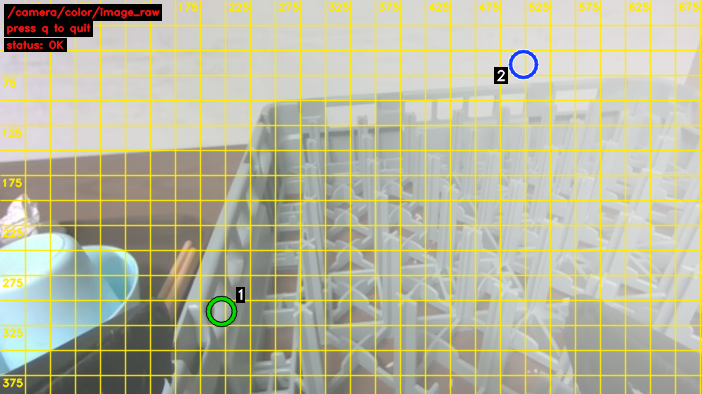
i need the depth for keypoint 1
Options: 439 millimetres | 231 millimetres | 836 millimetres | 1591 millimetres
231 millimetres
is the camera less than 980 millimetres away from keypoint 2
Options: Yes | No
Yes
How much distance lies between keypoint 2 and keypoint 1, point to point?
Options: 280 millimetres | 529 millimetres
529 millimetres
